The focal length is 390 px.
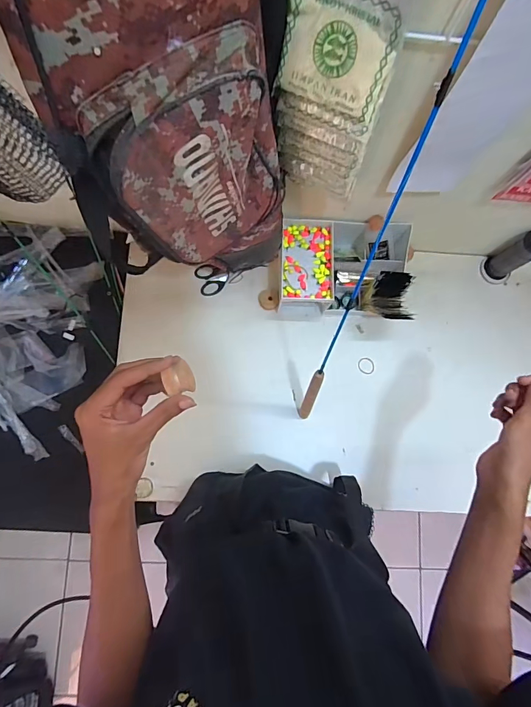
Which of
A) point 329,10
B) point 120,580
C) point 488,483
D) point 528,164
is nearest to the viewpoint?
point 329,10

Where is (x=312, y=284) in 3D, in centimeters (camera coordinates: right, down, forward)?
(8.1, -11.9, 66.8)

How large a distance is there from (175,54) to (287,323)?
51.0 cm

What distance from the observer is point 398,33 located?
0.30 m

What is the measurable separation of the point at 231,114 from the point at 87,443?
0.30m

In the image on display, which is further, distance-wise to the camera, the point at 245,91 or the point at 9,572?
the point at 9,572

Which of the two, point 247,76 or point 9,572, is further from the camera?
point 9,572

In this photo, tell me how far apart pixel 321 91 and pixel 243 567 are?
0.43 m

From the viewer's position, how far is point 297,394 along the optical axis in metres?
0.72

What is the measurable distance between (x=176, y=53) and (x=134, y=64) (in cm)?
2.9

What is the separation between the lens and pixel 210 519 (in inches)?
18.73

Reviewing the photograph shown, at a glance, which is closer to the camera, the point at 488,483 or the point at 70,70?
the point at 70,70

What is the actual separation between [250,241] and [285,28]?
25.0cm

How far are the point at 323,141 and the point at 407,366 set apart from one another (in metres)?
0.47

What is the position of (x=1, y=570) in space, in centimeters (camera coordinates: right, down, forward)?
(-94.4, 77.6, 139.1)

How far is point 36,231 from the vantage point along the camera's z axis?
2.334 ft

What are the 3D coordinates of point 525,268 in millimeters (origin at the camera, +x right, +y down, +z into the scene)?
(506, -165, 758)

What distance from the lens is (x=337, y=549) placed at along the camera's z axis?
441mm

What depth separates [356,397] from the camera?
726 millimetres

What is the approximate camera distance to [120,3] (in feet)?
0.71

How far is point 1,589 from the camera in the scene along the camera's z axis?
138.5 centimetres

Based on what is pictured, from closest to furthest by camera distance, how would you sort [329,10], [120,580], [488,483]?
1. [329,10]
2. [120,580]
3. [488,483]

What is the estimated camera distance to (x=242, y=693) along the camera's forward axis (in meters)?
0.24
